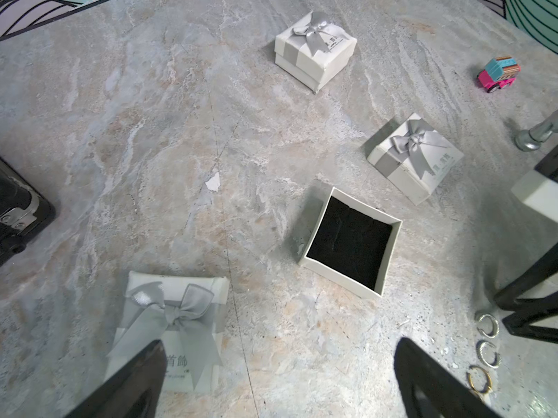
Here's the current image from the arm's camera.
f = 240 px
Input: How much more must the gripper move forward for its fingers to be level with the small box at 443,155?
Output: 0.197 m
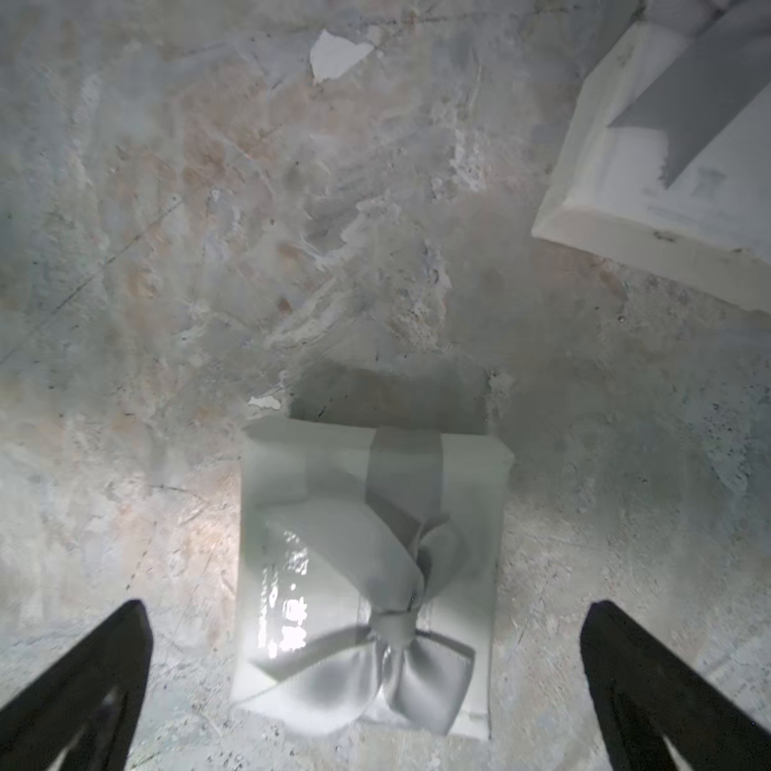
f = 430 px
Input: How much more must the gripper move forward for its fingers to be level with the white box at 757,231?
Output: 0.048 m
